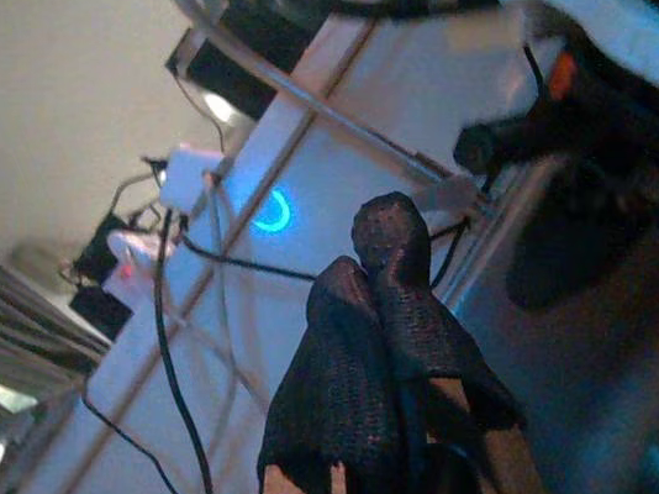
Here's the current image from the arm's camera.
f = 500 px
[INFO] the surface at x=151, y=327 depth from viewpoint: 19.3 in
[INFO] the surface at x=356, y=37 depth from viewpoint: 19.6 in
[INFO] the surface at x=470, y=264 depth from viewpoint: 17.1 in
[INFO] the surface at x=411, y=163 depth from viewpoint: 18.4 in
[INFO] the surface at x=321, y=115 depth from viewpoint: 18.7 in
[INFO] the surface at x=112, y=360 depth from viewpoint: 19.3 in
